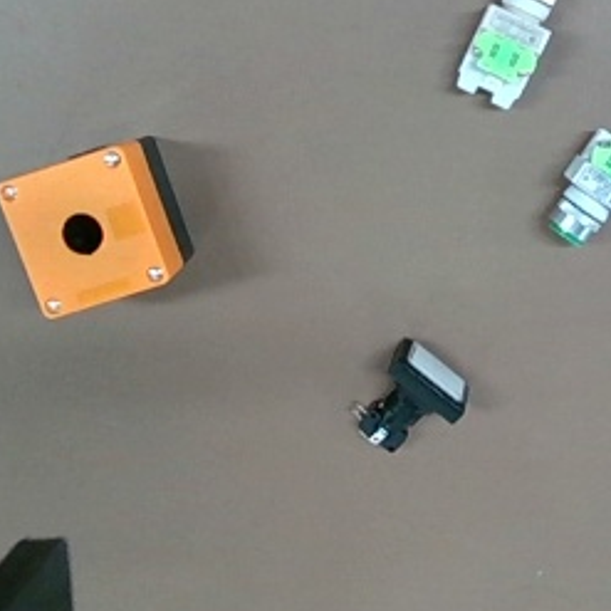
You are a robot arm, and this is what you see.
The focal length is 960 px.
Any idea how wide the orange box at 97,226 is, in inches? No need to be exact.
From the image, the width of the orange box at 97,226 is estimated at 3in.
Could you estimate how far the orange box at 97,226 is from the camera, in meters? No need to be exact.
Looking through the camera, the orange box at 97,226 is about 0.51m away.
